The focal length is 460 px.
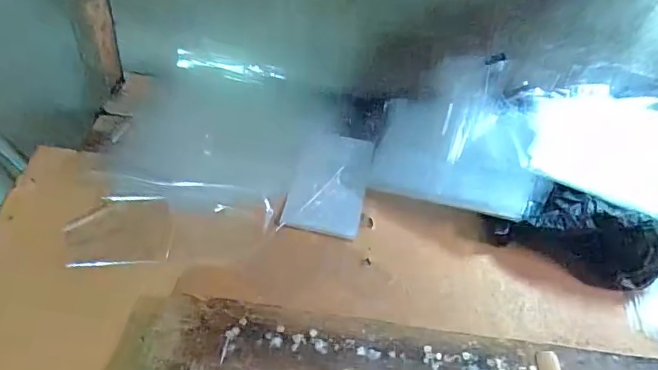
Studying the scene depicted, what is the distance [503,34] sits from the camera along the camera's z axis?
0.670m

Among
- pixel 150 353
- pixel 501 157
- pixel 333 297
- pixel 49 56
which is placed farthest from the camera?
pixel 49 56

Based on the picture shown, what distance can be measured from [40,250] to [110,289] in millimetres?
140

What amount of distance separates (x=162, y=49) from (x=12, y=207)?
0.347m

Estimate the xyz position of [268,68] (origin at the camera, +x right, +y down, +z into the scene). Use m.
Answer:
(-0.108, -0.207, 0.814)

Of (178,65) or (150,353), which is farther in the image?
(178,65)

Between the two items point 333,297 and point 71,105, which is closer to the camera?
point 333,297

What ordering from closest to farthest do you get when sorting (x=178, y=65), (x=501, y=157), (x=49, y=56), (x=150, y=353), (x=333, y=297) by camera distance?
(x=150, y=353) → (x=333, y=297) → (x=501, y=157) → (x=178, y=65) → (x=49, y=56)

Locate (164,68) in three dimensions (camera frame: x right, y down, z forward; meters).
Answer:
(-0.291, -0.206, 0.809)

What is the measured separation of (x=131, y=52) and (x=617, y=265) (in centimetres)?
81.1

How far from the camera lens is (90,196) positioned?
727 mm

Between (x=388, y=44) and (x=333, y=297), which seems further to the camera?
(x=388, y=44)

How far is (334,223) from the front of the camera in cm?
66.2

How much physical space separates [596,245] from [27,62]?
115.9 cm

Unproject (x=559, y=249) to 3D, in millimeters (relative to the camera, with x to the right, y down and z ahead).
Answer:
(310, 87, 614)

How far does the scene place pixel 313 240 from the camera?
2.144 feet

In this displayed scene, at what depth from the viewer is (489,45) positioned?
68.6 centimetres

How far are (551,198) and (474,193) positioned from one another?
0.111 meters

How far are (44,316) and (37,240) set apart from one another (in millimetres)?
111

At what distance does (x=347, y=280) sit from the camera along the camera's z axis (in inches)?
24.56

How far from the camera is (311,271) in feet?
2.060

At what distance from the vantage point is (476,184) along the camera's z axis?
0.647m

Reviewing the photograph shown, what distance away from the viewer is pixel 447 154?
0.715m
